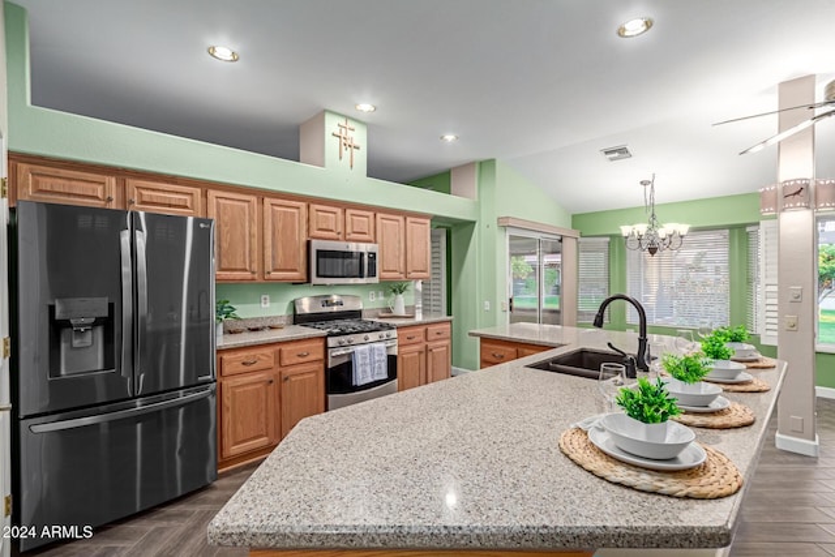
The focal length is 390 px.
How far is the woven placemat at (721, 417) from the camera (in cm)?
127.2
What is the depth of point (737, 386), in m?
1.625
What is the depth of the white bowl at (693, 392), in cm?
135.6
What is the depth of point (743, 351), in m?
2.114
